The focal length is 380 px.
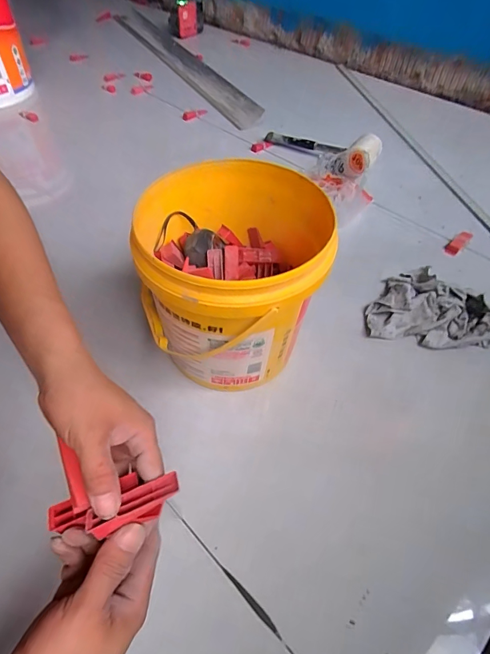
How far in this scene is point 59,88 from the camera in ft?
4.42

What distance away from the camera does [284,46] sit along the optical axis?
1.54 metres

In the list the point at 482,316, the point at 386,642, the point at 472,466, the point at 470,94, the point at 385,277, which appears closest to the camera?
the point at 386,642

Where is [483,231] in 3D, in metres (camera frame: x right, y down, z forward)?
(0.503, -0.200, 0.868)

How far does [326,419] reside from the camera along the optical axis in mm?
556

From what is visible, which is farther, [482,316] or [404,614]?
[482,316]

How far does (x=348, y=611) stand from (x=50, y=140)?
4.842 feet

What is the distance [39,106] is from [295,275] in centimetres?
132.4

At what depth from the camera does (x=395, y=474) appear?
1.649 feet

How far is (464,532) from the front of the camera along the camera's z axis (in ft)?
1.51

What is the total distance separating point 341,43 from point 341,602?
1.64 m

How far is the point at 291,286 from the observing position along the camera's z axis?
16.12 inches

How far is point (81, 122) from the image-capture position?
1.26 meters

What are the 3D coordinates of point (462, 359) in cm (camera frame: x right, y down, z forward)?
(34.6, 5.6, 63.6)

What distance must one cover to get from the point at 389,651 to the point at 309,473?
0.656ft

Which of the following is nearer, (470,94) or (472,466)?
(472,466)

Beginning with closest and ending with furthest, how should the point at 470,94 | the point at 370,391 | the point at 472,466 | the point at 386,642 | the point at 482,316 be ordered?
the point at 386,642 < the point at 472,466 < the point at 370,391 < the point at 482,316 < the point at 470,94

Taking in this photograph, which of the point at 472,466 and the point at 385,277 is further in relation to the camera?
the point at 385,277

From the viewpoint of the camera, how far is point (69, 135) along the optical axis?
1.26m

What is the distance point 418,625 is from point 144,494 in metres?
0.35

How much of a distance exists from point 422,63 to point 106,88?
1006mm

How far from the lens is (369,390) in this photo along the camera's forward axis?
23.10 inches

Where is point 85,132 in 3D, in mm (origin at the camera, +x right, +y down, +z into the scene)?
(-534, -640, 1265)
